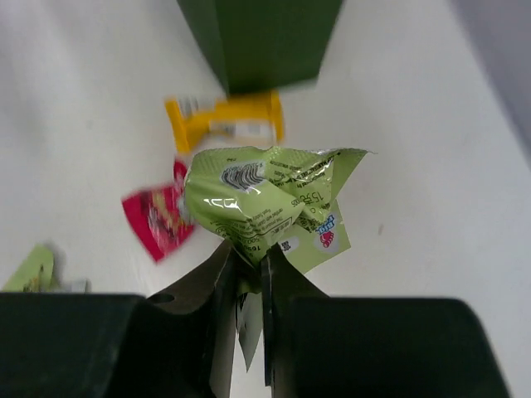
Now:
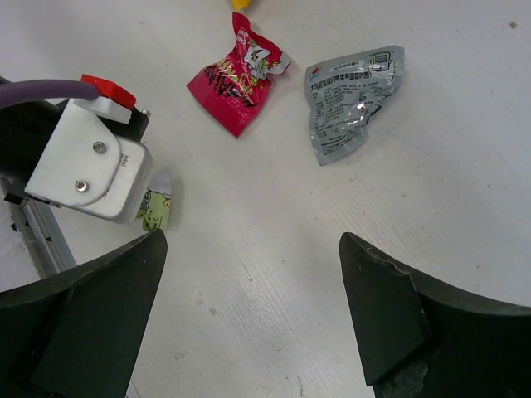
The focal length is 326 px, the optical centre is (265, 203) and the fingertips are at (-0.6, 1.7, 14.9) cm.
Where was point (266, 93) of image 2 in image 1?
[189, 232]
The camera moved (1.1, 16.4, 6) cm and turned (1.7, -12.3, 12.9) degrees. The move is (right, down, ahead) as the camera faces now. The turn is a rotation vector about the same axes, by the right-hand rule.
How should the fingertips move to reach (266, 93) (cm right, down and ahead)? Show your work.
Same point in image 1: (189, 232)
Lens distortion: small
With the camera's turn undone = (189, 232) rotated by (-1.7, 12.3, -12.9) degrees = (269, 249)
Disparity in y = 249 - 93 = 156 px
Pixels from centre = 249 - 203 = 46 px
Depth = (focal length * move down - pixels from centre * move ahead) / disparity = (326 * 16.4 - 46 * 6) / 156 = (5346.4 - 276) / 156 = 5070.4 / 156 = 32.5 cm
Right of the camera = (x - centre x) * depth / focal length = (266 - 265) * 32.5 / 326 = 0.1 cm
Down from the camera = (y - centre y) * depth / focal length = (93 - 203) * 32.5 / 326 = -11.0 cm
Offset = (right, down, depth) - fingertips = (0.1, -11.0, 32.5) - (-0.6, 1.7, 14.9) = (0.7, -12.7, 17.6) cm
Between the fingers? no
